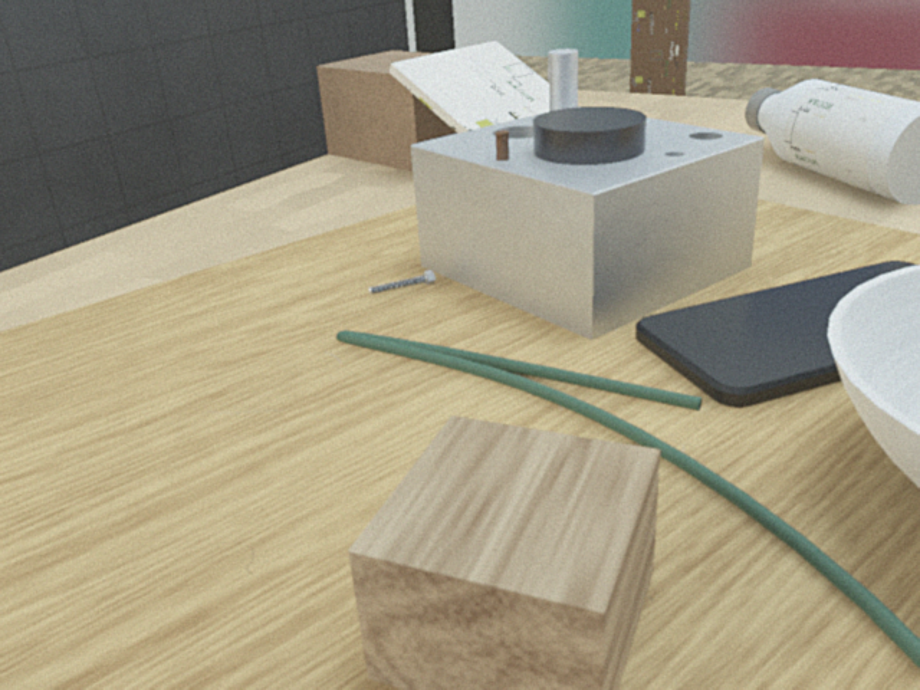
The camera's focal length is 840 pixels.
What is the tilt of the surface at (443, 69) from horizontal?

29°

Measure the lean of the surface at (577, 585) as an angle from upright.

90°

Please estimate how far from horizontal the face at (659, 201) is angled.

90°

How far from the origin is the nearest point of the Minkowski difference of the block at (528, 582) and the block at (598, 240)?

13 centimetres

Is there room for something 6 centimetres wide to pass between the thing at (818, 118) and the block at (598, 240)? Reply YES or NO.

YES

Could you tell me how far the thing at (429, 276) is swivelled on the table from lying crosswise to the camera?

24°

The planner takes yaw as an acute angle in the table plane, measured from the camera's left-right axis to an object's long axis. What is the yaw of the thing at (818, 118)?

72°

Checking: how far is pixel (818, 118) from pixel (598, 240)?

26 centimetres

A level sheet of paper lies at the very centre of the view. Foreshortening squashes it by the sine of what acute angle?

27°

